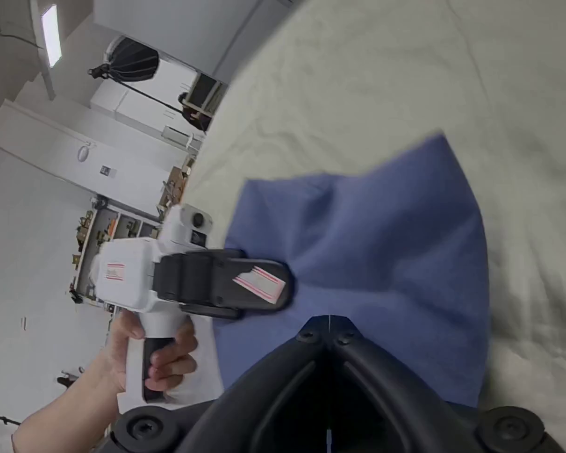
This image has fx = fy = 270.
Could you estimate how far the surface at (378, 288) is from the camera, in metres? approx. 0.130 m
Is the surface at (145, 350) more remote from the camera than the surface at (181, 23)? nope
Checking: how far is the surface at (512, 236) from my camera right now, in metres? approx. 0.085 m
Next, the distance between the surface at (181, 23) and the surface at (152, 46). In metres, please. approx. 0.421 m
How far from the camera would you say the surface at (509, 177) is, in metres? approx. 0.091 m
